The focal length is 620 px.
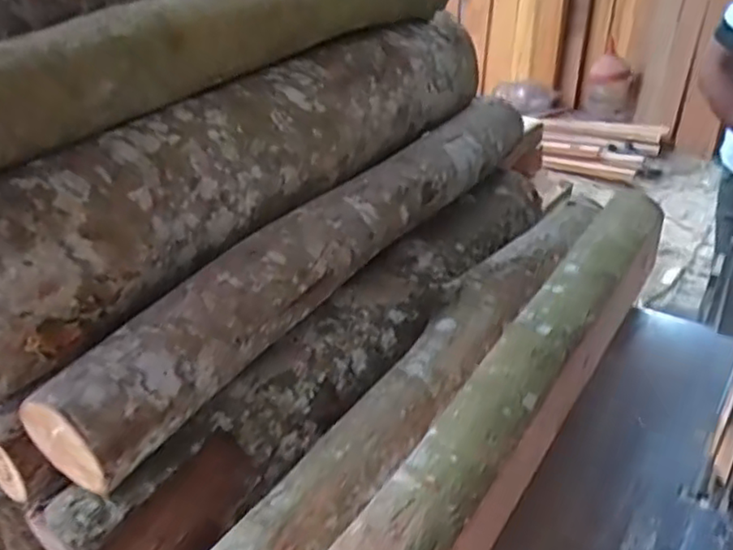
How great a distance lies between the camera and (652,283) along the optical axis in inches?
105.50

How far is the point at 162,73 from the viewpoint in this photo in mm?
800

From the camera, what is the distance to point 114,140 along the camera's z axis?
2.498 ft

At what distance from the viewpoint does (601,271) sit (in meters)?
0.999

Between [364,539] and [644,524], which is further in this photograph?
[644,524]

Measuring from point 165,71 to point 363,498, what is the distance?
585mm

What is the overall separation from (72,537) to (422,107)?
0.933 meters

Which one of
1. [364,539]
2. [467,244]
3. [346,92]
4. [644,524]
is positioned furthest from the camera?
[467,244]

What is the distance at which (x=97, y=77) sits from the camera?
2.377 ft

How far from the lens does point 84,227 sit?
2.326 ft

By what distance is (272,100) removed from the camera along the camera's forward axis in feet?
3.056

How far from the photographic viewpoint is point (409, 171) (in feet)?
3.518

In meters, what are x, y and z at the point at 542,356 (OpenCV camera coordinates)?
(0.233, 0.109, 0.840)

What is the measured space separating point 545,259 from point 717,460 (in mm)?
407

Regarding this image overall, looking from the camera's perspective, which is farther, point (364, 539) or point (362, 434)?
point (362, 434)

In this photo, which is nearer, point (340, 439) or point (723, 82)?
point (340, 439)

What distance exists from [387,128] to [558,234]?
36.7 cm

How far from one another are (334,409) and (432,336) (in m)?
0.180

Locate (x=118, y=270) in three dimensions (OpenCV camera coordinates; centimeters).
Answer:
(-30.5, -0.5, 74.8)

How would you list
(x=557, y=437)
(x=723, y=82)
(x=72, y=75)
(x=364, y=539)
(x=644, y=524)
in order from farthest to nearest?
(x=723, y=82) > (x=557, y=437) > (x=644, y=524) > (x=72, y=75) > (x=364, y=539)

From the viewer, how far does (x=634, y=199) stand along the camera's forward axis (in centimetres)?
121.4

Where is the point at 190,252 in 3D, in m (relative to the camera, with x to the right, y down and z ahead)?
(-0.248, -0.031, 0.862)

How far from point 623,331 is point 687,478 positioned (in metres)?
0.357
